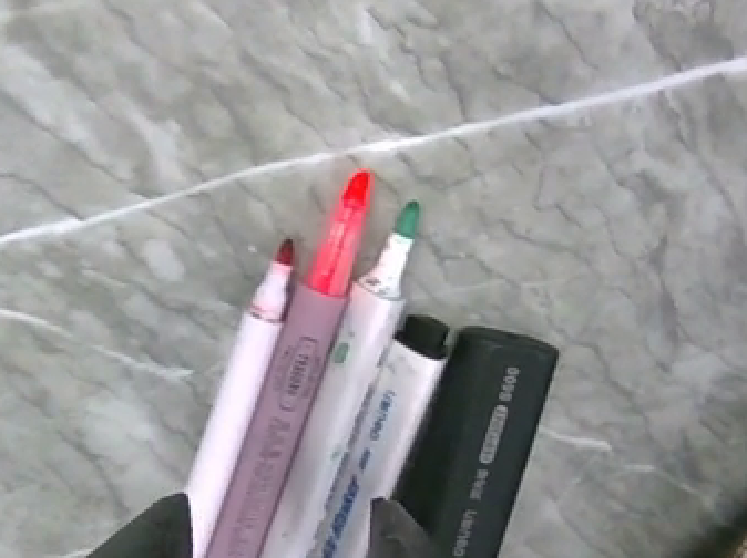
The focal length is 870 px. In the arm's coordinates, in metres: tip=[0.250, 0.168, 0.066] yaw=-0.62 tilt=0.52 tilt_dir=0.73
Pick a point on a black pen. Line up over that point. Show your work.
Black pen: pixel (479, 439)
Going straight down, the gripper lands at: (258, 418)
Offset right in the picture: about 0.050 m
Offset up in the picture: about -0.007 m
Picture right, in the arm's axes = (cos(yaw), sin(yaw)) = (cos(-0.62), sin(-0.62)) = (0.814, -0.581)
Picture up, in the arm's axes = (-sin(yaw), cos(yaw)) = (0.581, 0.814)
Move = offset right * picture right + offset up * picture up = 0.050 * (0.814, -0.581) + (-0.007) * (0.581, 0.814) = (0.037, -0.035) m
New position = tip + move = (0.250, 0.168) + (0.037, -0.035) = (0.287, 0.133) m
Length of the move = sqrt(0.037^2 + (-0.035)^2) = 0.051 m
Lined up already (within 0.02 m)? 0.051 >= 0.02, so no
